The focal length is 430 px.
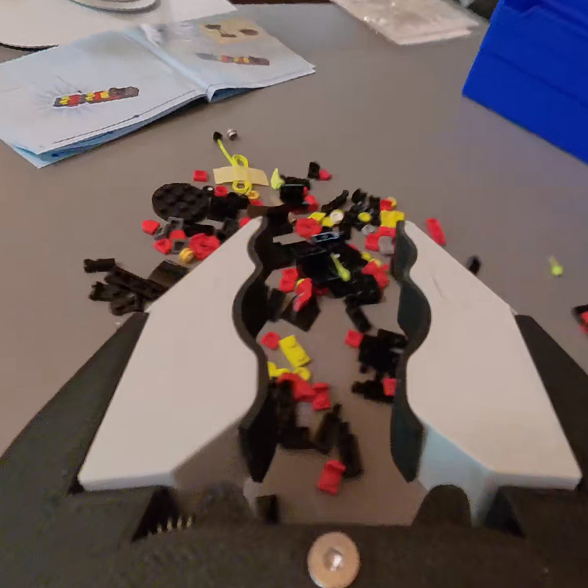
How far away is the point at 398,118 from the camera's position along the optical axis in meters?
0.382

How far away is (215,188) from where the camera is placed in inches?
10.83

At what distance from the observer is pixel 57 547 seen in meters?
0.061

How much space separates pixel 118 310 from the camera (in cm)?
21.3

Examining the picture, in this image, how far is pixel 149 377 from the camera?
83 mm

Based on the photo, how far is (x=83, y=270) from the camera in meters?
0.224

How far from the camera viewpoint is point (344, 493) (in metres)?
0.185

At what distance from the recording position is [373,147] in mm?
344

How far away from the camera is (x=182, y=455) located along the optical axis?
0.228ft

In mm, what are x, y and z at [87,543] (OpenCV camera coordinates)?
(-25, 31, 61)
